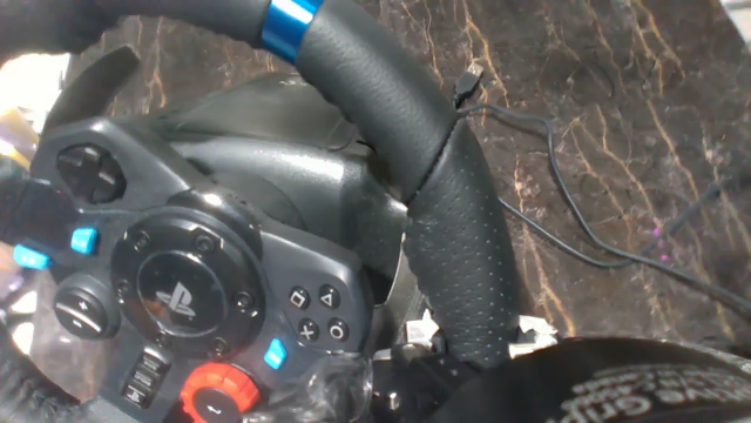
Tell me the width of the black round steering wheel hub seen at [185, 268] in the real world. Roughly is fine. Write numbers in words. Answer: Sixty-three millimetres.
